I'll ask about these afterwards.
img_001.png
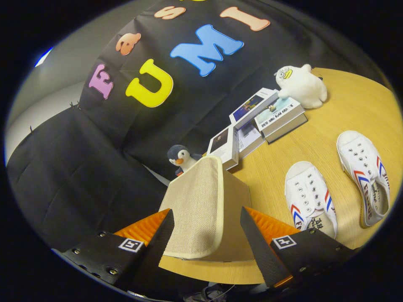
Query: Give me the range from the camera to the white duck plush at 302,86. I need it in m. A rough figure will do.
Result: 0.30
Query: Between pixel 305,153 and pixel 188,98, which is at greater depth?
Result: pixel 188,98
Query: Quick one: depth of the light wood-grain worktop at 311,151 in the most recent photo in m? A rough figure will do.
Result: 0.27
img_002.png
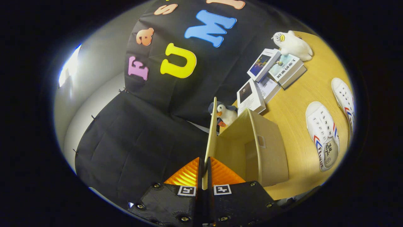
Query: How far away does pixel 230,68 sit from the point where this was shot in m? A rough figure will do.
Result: 0.70
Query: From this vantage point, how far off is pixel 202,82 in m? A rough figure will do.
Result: 0.84
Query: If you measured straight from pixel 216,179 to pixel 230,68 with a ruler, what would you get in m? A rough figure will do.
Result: 0.82
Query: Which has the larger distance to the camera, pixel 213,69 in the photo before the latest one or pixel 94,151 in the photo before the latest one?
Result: pixel 94,151 in the photo before the latest one
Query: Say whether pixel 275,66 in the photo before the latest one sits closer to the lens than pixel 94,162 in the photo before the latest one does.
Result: yes
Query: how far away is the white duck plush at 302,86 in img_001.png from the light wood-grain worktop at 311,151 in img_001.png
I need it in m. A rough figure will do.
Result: 0.24
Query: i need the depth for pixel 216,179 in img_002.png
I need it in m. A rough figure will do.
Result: 0.09
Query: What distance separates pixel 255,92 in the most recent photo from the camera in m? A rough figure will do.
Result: 0.46
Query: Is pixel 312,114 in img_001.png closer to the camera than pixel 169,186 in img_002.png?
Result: no
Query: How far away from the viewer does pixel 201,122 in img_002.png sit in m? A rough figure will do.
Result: 1.19
